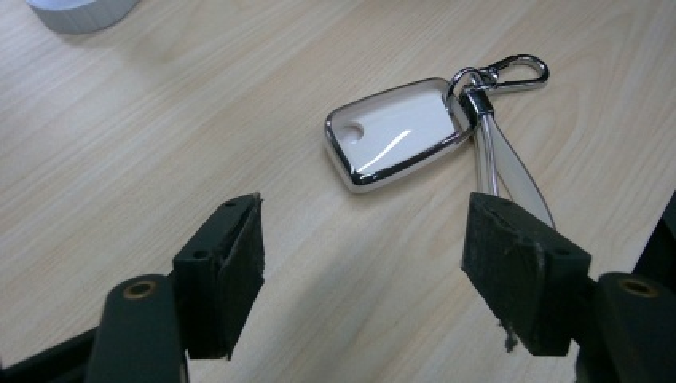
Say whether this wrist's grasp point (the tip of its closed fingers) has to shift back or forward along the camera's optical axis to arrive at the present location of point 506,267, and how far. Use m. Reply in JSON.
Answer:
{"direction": "back", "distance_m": 0.034}

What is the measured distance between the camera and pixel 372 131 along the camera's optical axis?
156 millimetres

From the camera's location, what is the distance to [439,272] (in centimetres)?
14.0

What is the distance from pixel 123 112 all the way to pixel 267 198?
0.306ft

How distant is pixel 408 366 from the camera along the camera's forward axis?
12.5cm

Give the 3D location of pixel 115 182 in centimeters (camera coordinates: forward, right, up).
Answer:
(16.0, -10.3, 0.4)

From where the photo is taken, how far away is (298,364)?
0.13 m

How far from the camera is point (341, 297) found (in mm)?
136

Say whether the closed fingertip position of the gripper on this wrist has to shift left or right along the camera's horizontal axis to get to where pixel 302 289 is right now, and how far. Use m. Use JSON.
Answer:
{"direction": "left", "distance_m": 0.024}

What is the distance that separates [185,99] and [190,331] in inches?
5.71

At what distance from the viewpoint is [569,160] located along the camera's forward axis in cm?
16.3

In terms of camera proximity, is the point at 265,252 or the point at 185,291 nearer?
the point at 185,291

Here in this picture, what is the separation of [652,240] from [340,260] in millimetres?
136

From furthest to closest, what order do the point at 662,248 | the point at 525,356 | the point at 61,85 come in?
the point at 61,85
the point at 662,248
the point at 525,356

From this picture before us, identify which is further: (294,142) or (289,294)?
(294,142)

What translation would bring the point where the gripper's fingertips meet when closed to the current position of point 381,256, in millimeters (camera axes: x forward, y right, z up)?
(30, 9, -19)

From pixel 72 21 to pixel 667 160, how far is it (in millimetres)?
322

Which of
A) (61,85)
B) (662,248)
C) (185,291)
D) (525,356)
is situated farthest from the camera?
(61,85)

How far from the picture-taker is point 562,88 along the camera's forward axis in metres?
0.18

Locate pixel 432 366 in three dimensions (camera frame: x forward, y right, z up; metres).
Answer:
(0.125, 0.034, -0.063)

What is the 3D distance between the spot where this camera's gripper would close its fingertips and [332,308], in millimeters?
45

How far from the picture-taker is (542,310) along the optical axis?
0.07m

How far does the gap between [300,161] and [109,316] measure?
0.11 meters

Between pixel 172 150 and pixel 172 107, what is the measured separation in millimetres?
27

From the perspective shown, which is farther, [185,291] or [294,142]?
[294,142]

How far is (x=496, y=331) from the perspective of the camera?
130 millimetres

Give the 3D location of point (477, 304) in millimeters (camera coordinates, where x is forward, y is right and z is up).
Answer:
(135, 54, -44)
